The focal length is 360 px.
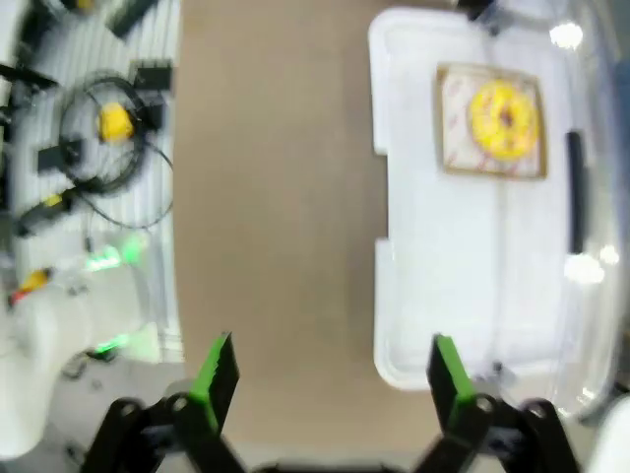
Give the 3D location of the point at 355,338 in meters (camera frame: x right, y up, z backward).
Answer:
(0.050, -0.119, -0.444)

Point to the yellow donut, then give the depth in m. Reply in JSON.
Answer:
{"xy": [505, 118], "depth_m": 0.366}

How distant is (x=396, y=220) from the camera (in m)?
0.42

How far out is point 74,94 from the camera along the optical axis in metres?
0.54

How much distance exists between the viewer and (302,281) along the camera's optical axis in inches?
17.34

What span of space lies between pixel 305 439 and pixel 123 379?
1404mm

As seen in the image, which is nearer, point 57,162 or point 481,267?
point 481,267

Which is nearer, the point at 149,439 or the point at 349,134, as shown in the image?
the point at 149,439

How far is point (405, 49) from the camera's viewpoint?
0.39 meters

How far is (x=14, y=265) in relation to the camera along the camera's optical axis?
62.2cm

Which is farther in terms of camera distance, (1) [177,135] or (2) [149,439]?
(1) [177,135]

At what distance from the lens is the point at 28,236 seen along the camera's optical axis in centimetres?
59.3

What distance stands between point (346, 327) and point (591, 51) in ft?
1.72

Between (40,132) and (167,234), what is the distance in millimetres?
403

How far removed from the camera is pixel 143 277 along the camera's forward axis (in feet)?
1.98

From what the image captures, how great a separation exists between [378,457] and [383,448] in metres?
0.02

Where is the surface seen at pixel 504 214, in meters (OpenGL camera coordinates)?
(0.236, 0.039, -0.407)

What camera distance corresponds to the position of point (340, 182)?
16.71 inches
